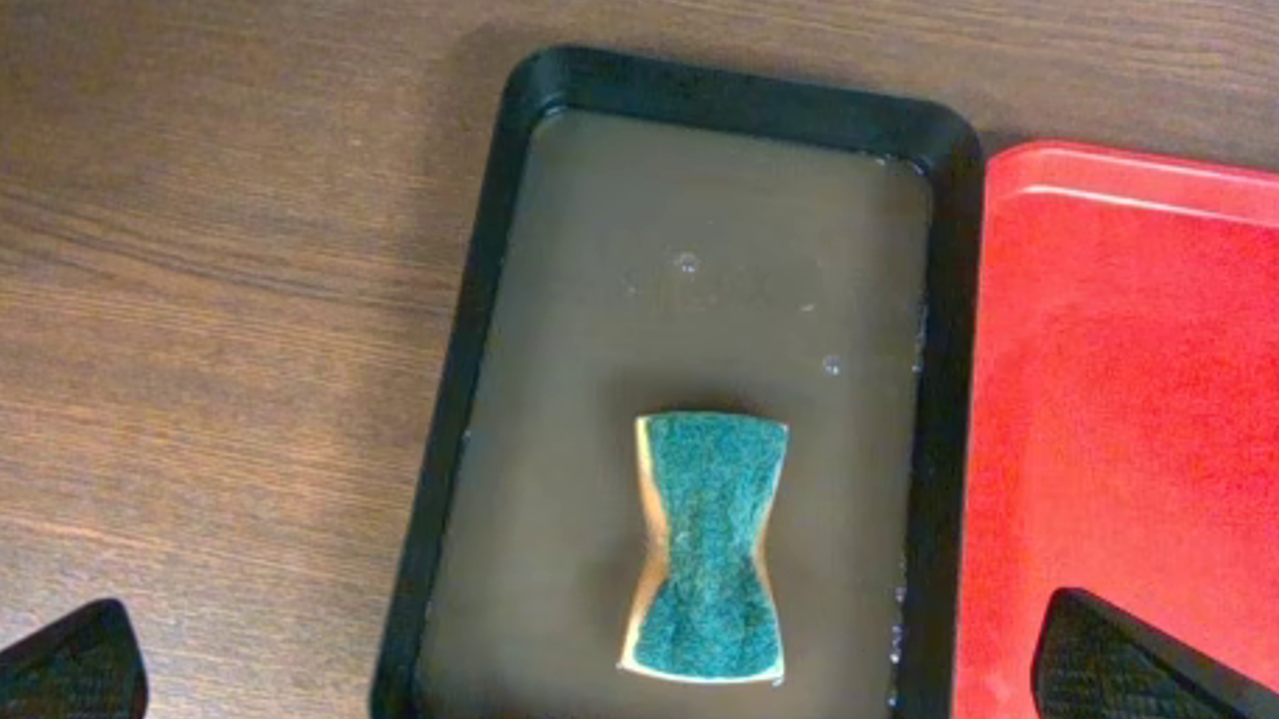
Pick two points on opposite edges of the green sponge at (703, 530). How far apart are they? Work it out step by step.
Actual size ~ 9.0 cm
Edge pixels: (700, 681), (707, 415)
Apparent size = sqrt((707 - 700)**2 + (681 - 415)**2) = 266 px
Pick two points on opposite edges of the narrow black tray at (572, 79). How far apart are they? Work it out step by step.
Actual size ~ 19.4 cm
Edge pixels: (438, 406), (961, 487)
Apparent size = sqrt((961 - 438)**2 + (487 - 406)**2) = 529 px
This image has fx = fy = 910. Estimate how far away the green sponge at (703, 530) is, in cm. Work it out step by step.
Depth = focal length * actual size / apparent size = 910 * 9.0 / 266 = 30.8 cm
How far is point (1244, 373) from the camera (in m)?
0.365
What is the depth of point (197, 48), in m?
0.408
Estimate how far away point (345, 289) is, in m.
0.377
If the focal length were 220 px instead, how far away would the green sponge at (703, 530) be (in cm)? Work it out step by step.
Depth = focal length * actual size / apparent size = 220 * 9.0 / 266 = 7.4 cm
